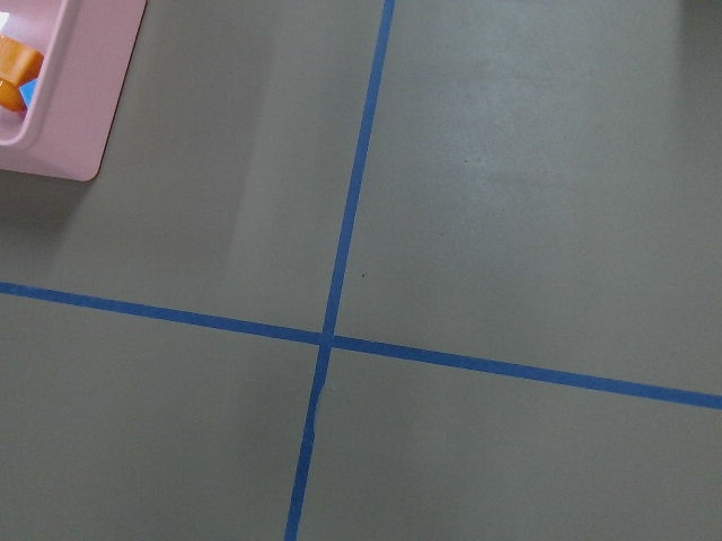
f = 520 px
How far does point x=579, y=245 lie from the point of view of this shot? around 41.9 cm
Judging from the image, how far is point x=583, y=92 from point x=12, y=281? around 52.3 cm
how far is point x=170, y=494 from point x=190, y=357 in real life around 10.7 cm
In this photo, does point x=190, y=357 lie less than 30 cm from the point the shot was taken from? (yes/no) no
How much distance separates the camera from point x=12, y=281? around 46.0 cm
